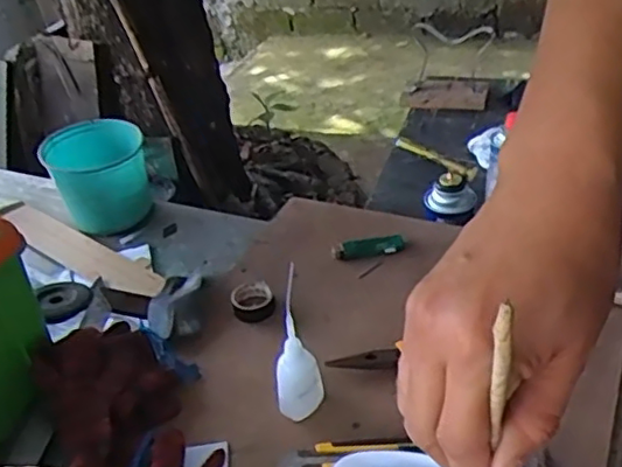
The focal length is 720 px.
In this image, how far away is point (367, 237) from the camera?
822 mm

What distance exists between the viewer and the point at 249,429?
635mm

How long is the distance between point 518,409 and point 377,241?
527 mm

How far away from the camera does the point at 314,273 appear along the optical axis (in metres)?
0.792

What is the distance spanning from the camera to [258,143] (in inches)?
92.13

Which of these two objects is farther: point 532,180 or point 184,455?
point 184,455

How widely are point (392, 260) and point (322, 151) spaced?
147.3 centimetres

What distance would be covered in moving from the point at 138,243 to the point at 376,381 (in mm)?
386

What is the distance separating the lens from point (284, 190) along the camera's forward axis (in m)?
2.108

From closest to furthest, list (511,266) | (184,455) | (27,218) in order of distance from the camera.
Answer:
1. (511,266)
2. (184,455)
3. (27,218)

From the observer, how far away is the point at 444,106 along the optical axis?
4.850 feet

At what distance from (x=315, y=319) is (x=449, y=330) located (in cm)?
46.0

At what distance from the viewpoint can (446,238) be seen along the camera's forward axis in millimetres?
826

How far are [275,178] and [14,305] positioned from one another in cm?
154.2

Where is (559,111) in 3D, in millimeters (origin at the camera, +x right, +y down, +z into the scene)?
(113, -56, 324)

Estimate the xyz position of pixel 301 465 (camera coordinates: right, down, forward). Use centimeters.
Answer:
(-0.8, 19.1, 59.0)

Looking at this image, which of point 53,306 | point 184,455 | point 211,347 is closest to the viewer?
point 184,455

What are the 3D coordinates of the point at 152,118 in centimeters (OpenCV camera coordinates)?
(-38.1, -27.6, 173.1)

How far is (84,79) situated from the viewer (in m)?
1.690

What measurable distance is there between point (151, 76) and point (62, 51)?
0.203 meters

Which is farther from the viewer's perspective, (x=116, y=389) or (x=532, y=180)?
(x=116, y=389)

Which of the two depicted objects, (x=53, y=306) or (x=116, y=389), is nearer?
(x=116, y=389)

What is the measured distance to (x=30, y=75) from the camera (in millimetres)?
1697
